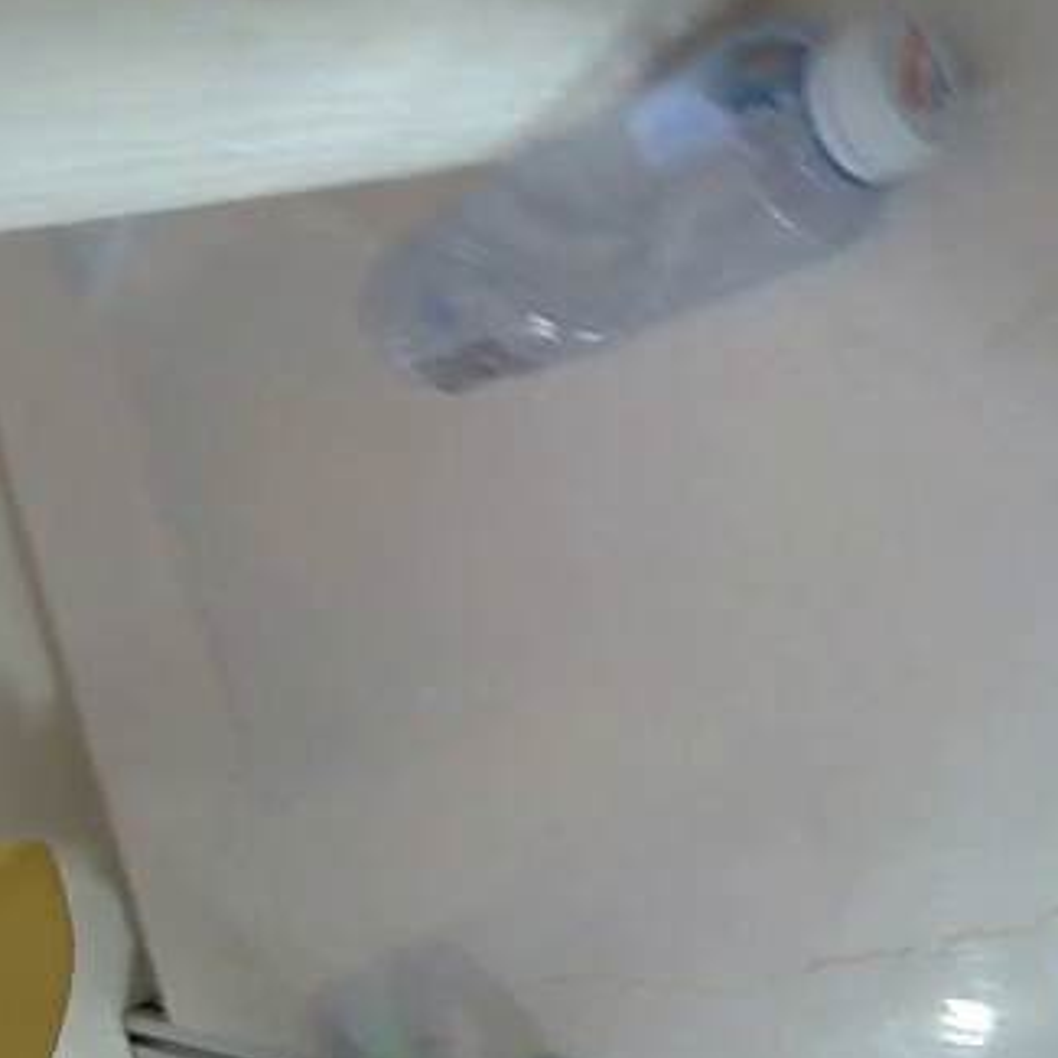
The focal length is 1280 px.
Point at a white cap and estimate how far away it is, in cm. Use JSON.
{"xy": [880, 86], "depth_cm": 25.1}
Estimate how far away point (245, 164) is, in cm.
26.6
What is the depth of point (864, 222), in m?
0.285
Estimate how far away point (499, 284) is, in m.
0.336
